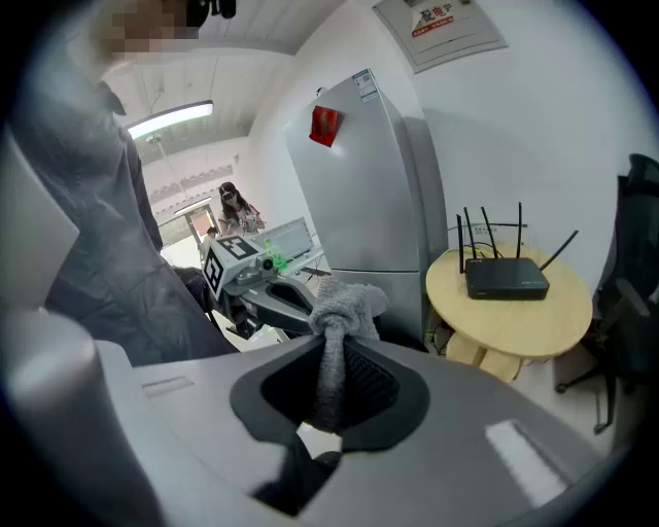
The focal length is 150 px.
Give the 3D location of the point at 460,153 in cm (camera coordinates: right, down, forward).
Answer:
(59.4, -48.5, 50.5)

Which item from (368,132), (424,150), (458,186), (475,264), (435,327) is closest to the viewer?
(475,264)

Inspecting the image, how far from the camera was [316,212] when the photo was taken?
0.81 meters

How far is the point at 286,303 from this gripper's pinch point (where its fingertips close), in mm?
101

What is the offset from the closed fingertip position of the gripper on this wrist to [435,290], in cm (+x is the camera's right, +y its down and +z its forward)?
(34.3, 4.7, 33.7)

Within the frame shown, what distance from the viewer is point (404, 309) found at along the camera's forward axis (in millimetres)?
756

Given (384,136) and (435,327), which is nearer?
(384,136)

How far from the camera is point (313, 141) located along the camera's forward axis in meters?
0.62

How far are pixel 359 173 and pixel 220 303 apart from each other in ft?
2.06

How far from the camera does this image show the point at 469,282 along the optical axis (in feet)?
1.19

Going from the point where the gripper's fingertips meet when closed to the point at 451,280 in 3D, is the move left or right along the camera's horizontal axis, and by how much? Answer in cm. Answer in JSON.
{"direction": "right", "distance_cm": 42.1}

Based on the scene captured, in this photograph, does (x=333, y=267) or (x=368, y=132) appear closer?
(x=368, y=132)

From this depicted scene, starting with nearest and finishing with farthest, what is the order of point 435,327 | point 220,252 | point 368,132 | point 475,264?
1. point 220,252
2. point 475,264
3. point 368,132
4. point 435,327

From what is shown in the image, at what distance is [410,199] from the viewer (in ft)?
1.68

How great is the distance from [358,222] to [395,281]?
33.1 cm

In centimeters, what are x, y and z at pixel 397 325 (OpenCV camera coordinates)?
(39.6, 38.9, 83.6)

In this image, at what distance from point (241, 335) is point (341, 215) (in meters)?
0.64

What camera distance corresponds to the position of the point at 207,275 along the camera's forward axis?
22.2cm

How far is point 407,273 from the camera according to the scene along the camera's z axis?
0.66m

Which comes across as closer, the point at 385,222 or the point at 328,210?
the point at 385,222

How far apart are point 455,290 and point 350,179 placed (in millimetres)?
572

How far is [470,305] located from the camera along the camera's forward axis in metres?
0.34

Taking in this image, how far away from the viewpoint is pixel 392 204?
562 mm

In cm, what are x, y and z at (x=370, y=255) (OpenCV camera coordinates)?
(19.0, -2.0, 73.9)

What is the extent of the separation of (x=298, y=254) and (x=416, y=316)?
2.619 feet

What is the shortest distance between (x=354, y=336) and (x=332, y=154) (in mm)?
715

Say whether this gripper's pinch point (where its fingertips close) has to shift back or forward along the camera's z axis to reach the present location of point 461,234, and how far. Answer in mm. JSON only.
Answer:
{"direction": "forward", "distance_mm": 298}
